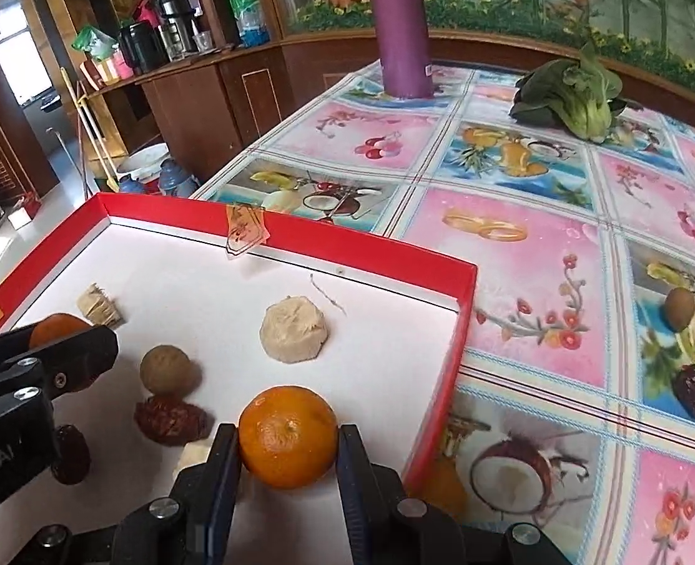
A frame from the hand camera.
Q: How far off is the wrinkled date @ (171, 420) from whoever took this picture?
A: 12.5 centimetres.
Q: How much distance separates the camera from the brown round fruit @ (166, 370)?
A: 13.6 centimetres.
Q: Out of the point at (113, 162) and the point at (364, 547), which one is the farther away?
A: The point at (113, 162).
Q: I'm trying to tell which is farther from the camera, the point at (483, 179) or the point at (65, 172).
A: The point at (65, 172).
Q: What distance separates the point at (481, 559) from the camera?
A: 6.1 centimetres.
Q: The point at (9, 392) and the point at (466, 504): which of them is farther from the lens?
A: The point at (466, 504).
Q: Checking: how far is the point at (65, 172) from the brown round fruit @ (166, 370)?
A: 389.7 centimetres.
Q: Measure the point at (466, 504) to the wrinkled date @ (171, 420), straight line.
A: 11.4 centimetres.
